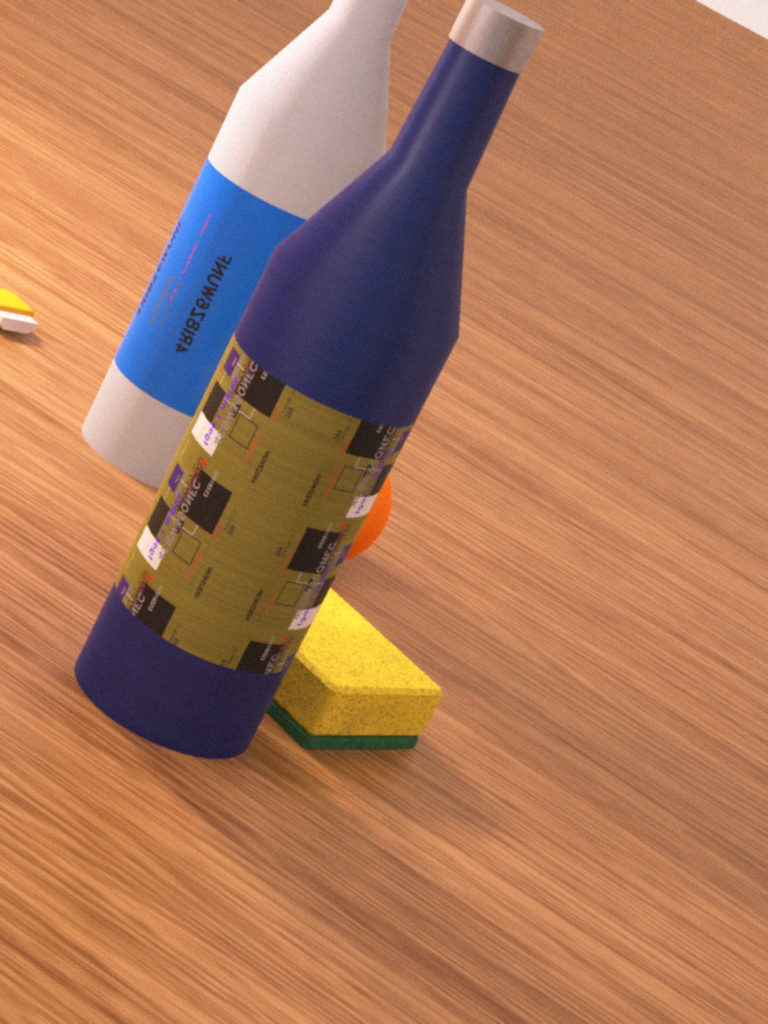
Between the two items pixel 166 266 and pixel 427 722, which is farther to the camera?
pixel 166 266

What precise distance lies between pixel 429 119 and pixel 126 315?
556 mm

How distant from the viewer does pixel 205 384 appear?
116.5 cm

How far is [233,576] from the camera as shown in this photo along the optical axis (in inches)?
35.92

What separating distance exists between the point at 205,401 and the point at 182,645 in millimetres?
92

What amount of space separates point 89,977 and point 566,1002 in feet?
0.69

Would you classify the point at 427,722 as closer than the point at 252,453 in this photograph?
No

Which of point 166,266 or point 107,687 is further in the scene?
point 166,266

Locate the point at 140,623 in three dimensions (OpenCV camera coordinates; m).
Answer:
(-0.092, 0.042, 0.928)

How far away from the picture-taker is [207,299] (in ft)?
3.78

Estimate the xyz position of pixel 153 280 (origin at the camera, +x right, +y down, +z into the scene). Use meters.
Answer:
(-0.111, -0.111, 1.177)

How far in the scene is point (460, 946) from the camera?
903 mm

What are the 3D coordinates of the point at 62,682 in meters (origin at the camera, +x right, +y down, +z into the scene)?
(-0.124, 0.066, 0.946)

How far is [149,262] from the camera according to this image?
153.3cm

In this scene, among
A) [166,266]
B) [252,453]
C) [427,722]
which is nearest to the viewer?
[252,453]

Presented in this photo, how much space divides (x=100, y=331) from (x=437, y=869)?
1.664 feet

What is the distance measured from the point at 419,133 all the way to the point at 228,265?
0.28 metres

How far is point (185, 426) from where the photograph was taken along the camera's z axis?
1.17 m

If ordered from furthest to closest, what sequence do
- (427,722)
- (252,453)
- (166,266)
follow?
(166,266) → (427,722) → (252,453)

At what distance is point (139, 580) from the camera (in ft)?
3.05

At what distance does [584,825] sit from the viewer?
105.6 centimetres

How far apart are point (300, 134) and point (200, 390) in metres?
0.13

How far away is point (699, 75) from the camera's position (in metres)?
4.12
